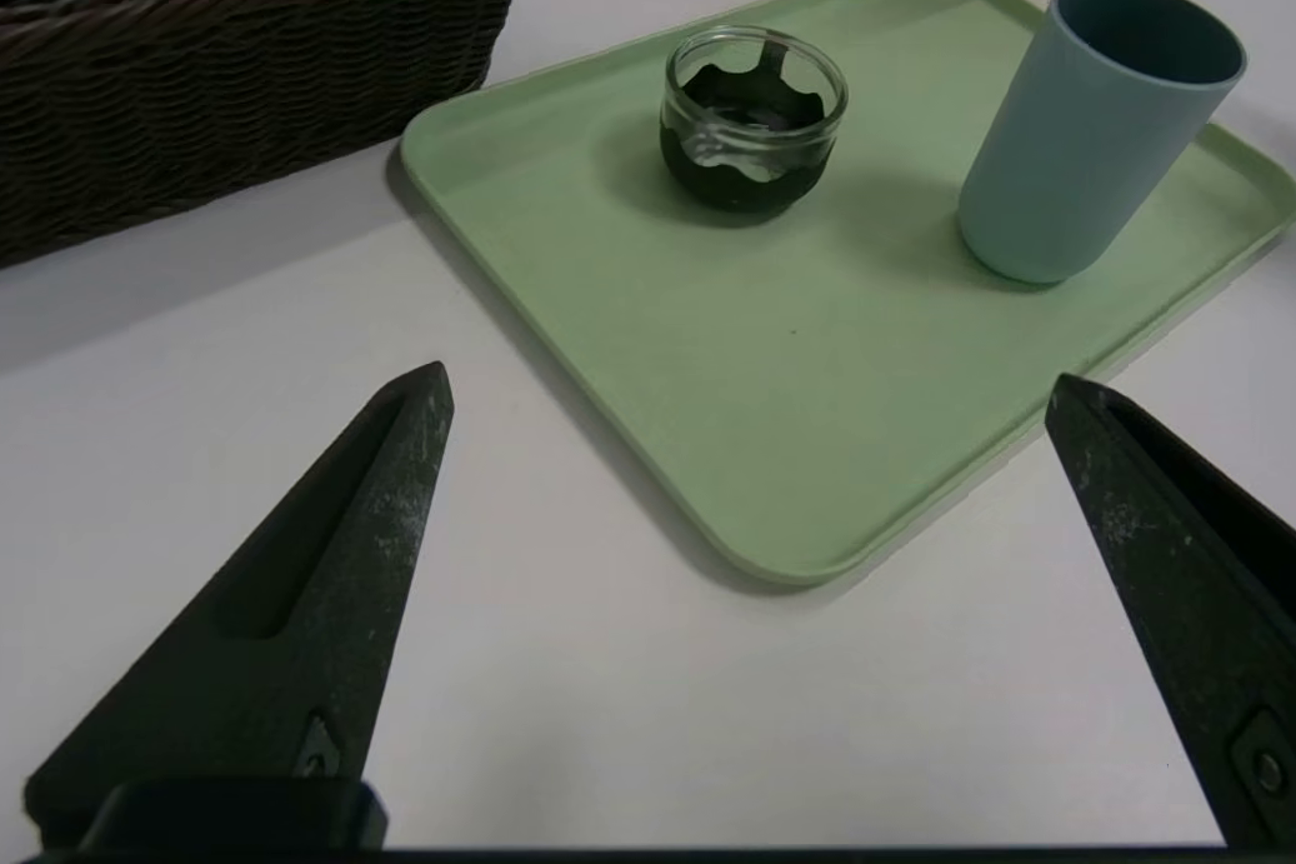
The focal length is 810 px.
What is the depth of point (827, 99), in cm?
33.9
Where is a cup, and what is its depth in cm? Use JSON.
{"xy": [1114, 140], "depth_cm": 28.3}
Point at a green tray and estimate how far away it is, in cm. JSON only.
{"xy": [807, 355], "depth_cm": 31.5}
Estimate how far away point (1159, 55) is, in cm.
30.8
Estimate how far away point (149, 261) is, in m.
0.306
